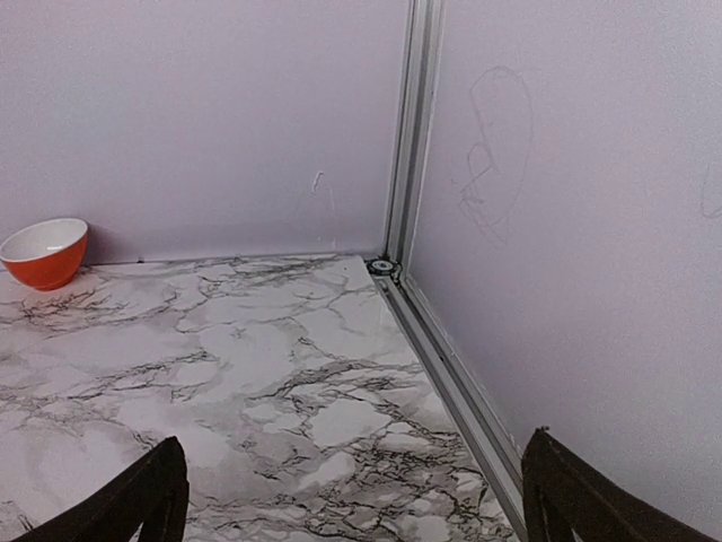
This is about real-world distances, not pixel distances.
dist point (281, 208) to point (422, 315)? No need to be exact. Reply in plain English.
Answer: Best guess: 218 mm.
point (61, 164) further than 600 mm from cam
Answer: no
How far off is point (61, 164) from point (177, 265)? No need to be exact. Reply in plain English.
Answer: Around 205 mm, point to point.
